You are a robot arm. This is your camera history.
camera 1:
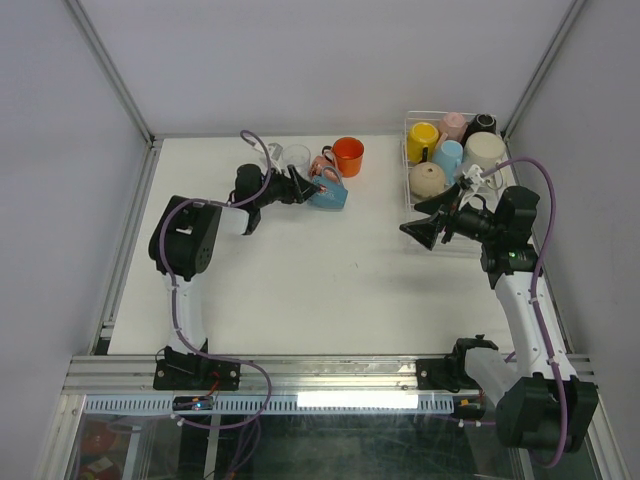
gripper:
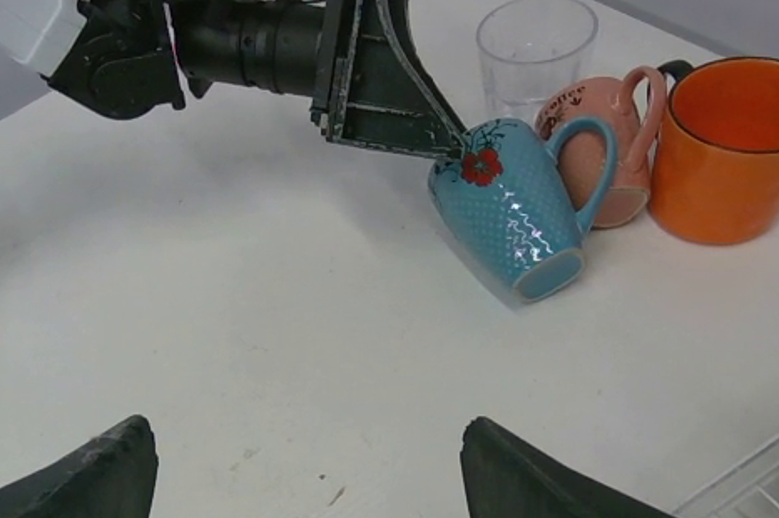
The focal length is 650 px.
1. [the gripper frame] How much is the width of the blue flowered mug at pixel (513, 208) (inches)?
4.4
